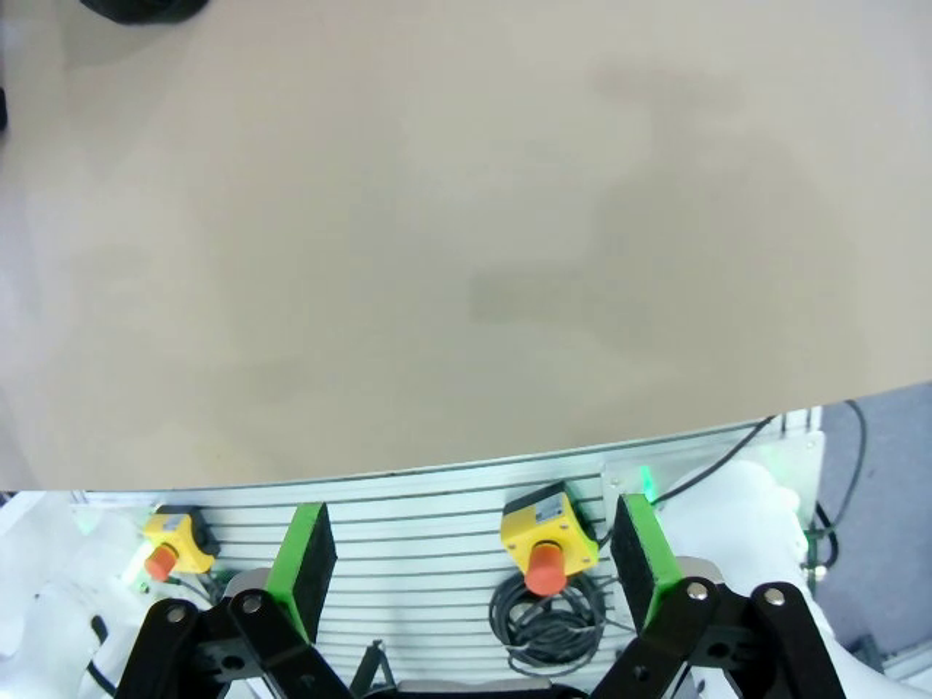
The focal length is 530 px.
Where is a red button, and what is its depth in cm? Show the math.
Position in the image: (545, 578)
Edge pixels: (527, 570), (564, 570)
Apparent size = 564 - 527 = 37 px
Actual size ~ 3.3 cm
Distance from the camera = focal length * actual size / apparent size = 530 * 3.3 / 37 = 47.3 cm
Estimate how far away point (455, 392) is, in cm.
34.2
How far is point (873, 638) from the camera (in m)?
1.57
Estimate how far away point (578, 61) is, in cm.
25.0
